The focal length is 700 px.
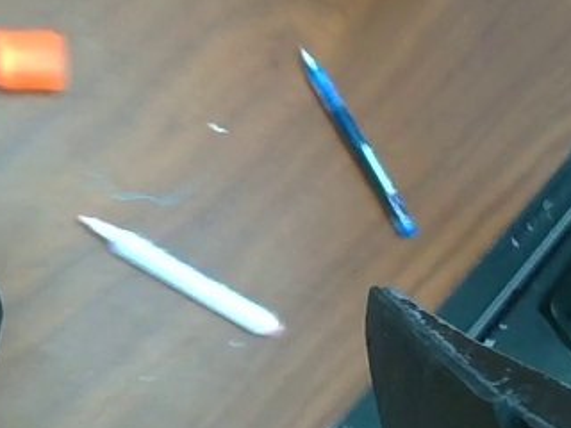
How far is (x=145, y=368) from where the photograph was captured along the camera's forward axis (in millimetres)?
330

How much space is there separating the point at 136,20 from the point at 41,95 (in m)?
0.065

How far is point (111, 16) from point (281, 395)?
21.2 centimetres

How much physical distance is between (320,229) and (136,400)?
0.134 metres

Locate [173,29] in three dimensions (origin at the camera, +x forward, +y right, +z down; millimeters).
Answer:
(359, -59, -97)

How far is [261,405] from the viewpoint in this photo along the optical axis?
0.356 metres

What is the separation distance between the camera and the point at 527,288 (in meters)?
0.452

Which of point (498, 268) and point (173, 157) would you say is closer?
point (173, 157)

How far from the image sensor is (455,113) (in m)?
0.446

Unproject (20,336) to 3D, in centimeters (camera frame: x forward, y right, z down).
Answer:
(30.4, -11.9, 5.5)

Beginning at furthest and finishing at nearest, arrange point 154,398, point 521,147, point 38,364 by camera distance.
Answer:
point 521,147
point 154,398
point 38,364

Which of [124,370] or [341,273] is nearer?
[124,370]

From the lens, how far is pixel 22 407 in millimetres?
300

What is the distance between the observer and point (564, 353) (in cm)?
45.5

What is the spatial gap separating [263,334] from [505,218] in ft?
0.615

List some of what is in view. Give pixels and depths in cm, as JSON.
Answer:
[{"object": "white pen", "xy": [181, 275], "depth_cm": 33.8}, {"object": "dark blue pen", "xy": [359, 139], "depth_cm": 39.7}, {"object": "orange pen cap", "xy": [25, 57], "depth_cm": 30.5}]

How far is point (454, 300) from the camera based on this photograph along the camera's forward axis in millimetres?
426

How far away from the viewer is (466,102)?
452 mm
